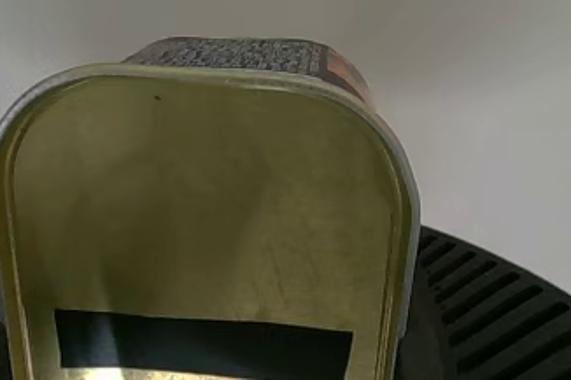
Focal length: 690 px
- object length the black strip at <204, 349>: 4.1 cm
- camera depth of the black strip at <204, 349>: 9.5 cm
